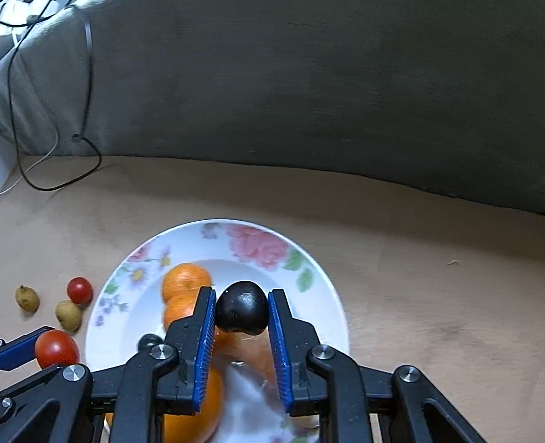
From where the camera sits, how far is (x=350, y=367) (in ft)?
0.235

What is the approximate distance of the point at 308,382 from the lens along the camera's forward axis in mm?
70

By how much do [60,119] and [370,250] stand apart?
369mm

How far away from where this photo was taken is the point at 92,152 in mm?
318

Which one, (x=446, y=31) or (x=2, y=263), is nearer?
(x=446, y=31)

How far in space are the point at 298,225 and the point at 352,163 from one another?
0.217ft

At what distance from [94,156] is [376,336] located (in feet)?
1.235

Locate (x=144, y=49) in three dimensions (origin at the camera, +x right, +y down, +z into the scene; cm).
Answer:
(-8.8, -12.5, 16.6)

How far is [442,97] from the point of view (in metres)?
0.139

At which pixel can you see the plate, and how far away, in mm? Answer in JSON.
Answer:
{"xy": [311, 303], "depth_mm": 165}

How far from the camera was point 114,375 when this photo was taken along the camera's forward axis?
65 mm

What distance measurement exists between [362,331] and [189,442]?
0.399ft

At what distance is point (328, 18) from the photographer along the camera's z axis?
0.406 ft

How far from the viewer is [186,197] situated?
0.832 ft

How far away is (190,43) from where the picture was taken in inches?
6.21

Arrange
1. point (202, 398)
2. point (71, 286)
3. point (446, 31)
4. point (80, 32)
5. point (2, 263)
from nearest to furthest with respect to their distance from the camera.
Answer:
point (202, 398) < point (446, 31) < point (80, 32) < point (71, 286) < point (2, 263)

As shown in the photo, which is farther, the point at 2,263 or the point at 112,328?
the point at 2,263

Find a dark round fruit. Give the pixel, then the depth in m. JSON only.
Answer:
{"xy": [240, 314], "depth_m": 0.110}

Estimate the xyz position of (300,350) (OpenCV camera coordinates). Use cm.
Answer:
(1.0, 4.0, 8.3)
